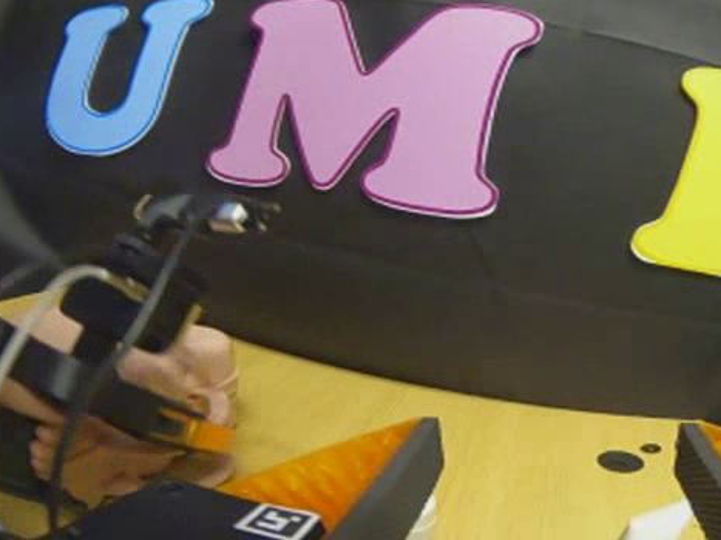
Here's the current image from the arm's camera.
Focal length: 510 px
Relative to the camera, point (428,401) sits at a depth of 23.9 in.
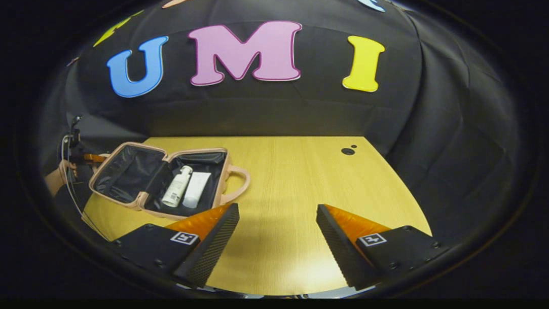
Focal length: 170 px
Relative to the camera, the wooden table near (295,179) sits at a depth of 18.5 in.
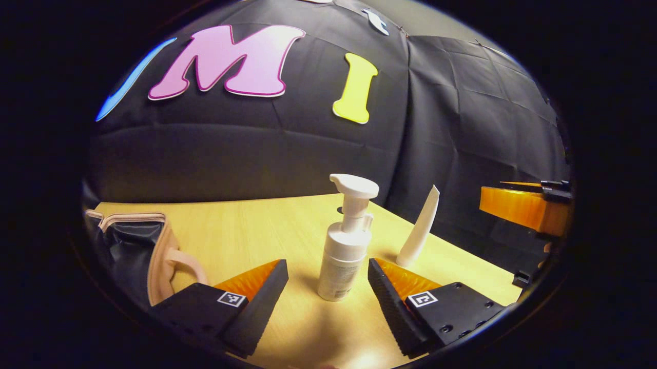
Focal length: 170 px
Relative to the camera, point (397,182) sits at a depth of 28.9 in.
